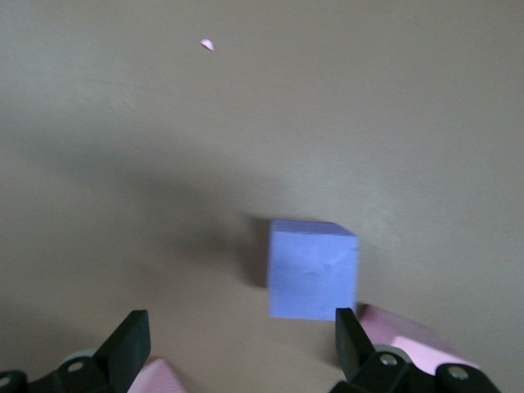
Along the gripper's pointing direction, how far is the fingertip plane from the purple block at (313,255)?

approx. 0.053 m

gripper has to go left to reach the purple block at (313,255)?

no

